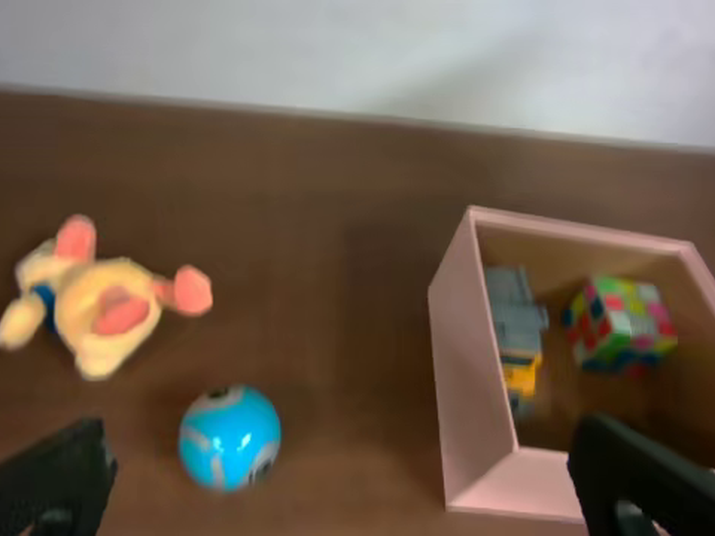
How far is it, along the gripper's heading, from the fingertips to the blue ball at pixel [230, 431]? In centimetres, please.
12.7 cm
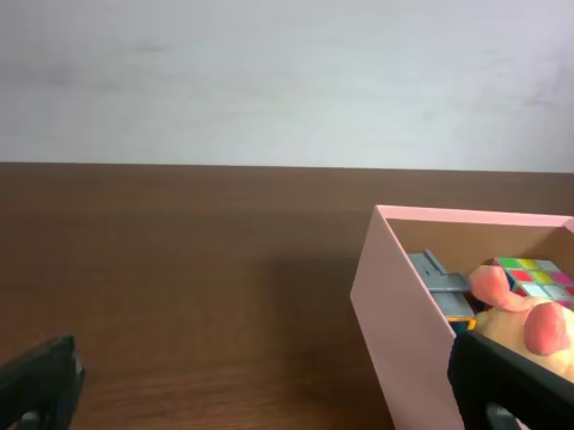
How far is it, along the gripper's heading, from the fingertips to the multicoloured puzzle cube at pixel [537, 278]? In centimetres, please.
20.6 cm
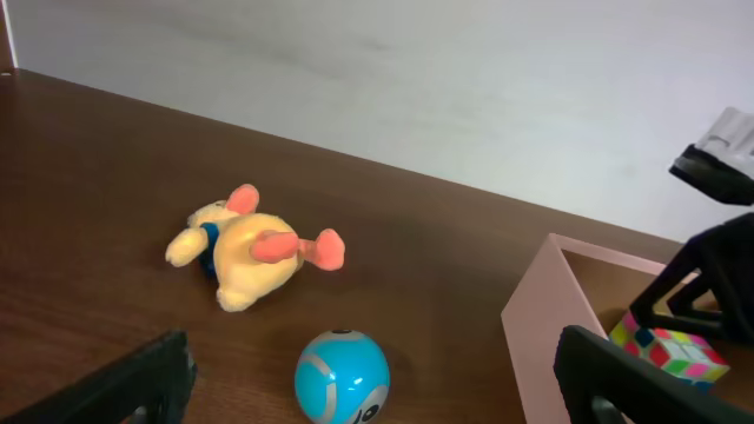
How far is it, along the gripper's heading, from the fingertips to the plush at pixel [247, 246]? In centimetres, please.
16.7 cm
